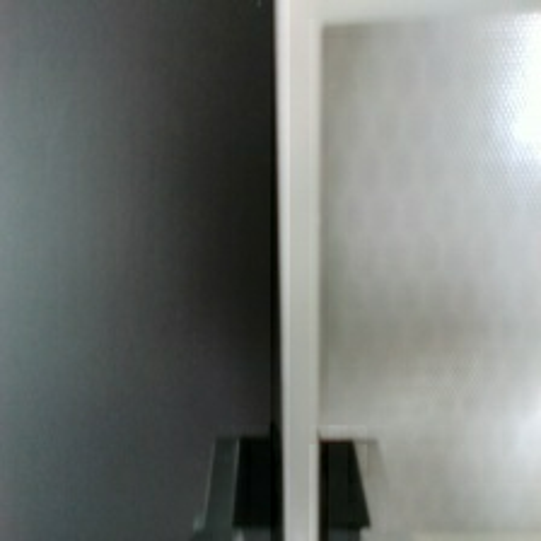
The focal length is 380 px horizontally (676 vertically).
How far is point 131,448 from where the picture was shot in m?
0.11

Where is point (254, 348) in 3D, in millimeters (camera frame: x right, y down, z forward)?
(-5, 12, 99)

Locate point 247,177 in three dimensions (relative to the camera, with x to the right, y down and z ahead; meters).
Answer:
(-0.006, -0.012, 0.091)

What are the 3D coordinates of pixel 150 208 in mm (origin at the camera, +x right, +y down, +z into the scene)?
(-30, -8, 93)

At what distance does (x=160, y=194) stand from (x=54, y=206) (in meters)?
0.03

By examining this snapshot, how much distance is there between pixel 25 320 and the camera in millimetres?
100

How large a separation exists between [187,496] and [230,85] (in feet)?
0.22

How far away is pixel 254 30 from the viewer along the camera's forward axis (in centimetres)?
8.5

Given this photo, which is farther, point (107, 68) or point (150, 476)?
point (150, 476)

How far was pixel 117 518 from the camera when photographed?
112mm

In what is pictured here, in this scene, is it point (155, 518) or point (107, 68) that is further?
point (155, 518)

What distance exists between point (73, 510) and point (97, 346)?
33mm

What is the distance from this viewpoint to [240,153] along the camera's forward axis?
0.294ft

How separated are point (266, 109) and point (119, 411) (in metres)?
0.06

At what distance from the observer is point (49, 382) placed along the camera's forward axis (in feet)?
0.34

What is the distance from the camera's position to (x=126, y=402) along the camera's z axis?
0.10 meters

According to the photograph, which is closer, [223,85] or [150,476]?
[223,85]

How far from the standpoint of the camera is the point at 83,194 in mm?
93

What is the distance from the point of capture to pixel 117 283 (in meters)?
0.10

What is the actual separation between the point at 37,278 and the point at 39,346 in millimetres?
11
